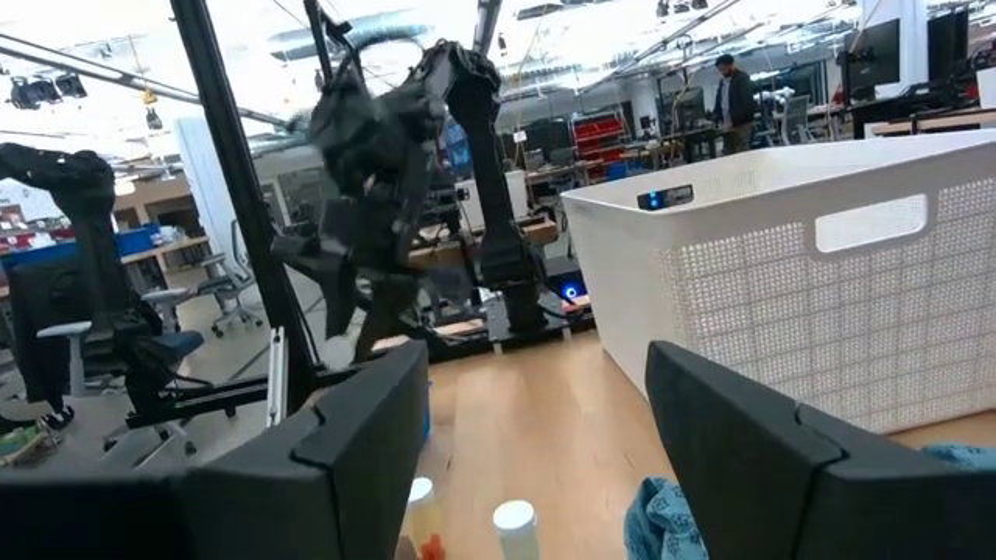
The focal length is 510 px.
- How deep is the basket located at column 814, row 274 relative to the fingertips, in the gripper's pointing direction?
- 9.3 in
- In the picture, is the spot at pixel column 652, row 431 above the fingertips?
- No
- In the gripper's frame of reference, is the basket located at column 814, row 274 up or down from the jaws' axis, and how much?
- Down: 2.6 in
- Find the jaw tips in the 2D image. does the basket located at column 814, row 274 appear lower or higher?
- Higher
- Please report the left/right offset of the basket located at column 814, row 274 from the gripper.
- Right: 8.4 in
